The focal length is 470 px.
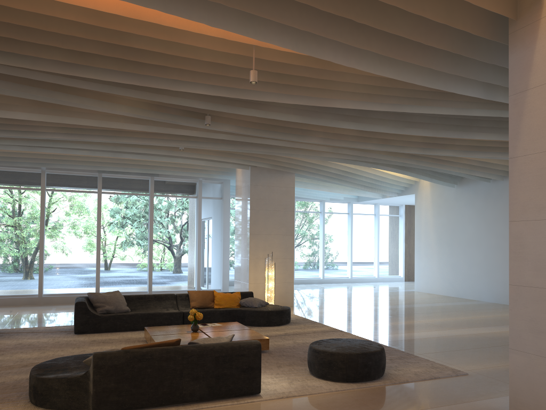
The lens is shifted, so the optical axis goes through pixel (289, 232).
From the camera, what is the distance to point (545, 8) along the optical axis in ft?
14.3

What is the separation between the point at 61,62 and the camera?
528 centimetres

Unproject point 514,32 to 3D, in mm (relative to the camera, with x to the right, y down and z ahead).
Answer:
(2226, -1977, 4680)

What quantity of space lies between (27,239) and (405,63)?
35.8 ft

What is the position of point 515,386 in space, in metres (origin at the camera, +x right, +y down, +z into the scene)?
(2.19, 1.49, 4.58)

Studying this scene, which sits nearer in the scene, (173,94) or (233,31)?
(233,31)

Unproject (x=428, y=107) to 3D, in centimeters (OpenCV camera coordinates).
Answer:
(198, -177, 670)

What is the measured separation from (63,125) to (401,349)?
6.94 m

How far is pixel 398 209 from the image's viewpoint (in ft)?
71.4

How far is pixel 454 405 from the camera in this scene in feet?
15.9

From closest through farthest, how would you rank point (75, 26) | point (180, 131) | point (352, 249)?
point (75, 26) → point (180, 131) → point (352, 249)

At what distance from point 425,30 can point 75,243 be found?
433 inches

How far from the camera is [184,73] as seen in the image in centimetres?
571

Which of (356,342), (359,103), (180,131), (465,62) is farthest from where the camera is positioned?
(180,131)

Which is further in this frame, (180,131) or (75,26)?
(180,131)

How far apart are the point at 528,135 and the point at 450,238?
447 inches

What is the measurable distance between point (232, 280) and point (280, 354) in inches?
460

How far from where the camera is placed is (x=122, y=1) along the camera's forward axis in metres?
4.79

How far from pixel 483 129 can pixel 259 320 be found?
5356 mm

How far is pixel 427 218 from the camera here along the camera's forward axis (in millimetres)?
16443

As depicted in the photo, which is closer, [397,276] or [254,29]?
[254,29]

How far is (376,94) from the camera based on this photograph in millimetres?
6485

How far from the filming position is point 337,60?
489cm
